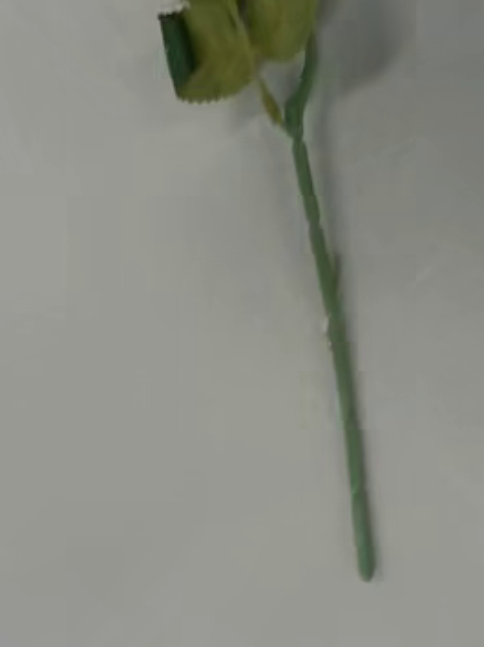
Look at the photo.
- the spot at 366,180 to the rose stem @ 331,315 dist (millimetres): 49
- point-to-point distance the spot at 42,265–the spot at 223,79 (millimetres): 117
- estimated 3D distance, the spot at 2,483 to the spot at 285,264 (millimetres): 172
- the rose stem @ 331,315 distance from viewpoint (millimetres): 255
- nearest to cam (the spot at 424,569|the spot at 2,483): spot at 424,569
- farther-by the spot at 42,265 vs the spot at 285,264 (millimetres): 46
- depth of the spot at 366,180 (millimetres): 246
